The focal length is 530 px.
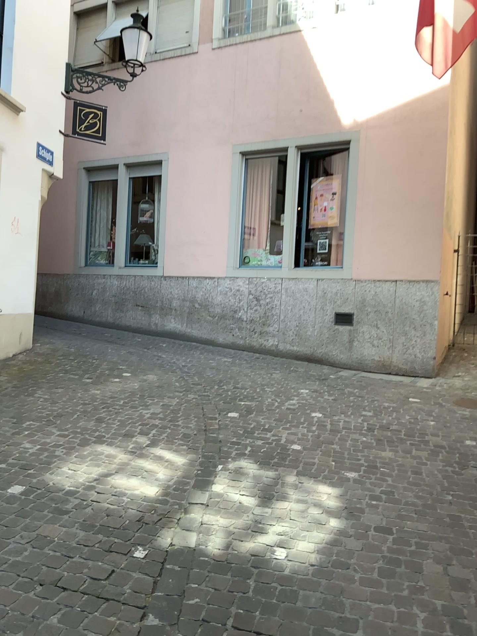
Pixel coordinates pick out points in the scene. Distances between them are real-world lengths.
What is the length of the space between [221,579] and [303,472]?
1.32m

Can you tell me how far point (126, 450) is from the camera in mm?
3701

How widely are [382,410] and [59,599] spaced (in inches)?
140

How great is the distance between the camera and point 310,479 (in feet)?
11.1

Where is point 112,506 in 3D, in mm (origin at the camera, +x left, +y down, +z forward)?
(695, 1037, 2863)

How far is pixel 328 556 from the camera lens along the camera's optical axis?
2471 mm

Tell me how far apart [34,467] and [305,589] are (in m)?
1.93

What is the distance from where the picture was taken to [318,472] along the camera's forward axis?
350cm

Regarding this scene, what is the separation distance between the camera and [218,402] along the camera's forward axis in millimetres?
4984

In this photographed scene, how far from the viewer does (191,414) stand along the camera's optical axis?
458cm

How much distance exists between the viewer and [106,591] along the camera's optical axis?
7.04 ft

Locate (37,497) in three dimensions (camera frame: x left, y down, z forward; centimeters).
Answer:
(112, 100, 293)

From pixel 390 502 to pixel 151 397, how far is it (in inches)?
101

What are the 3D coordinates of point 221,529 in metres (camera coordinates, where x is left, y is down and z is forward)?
(0.09, 1.09, 2.69)

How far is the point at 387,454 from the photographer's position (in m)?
3.86

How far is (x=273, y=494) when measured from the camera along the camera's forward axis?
10.3ft
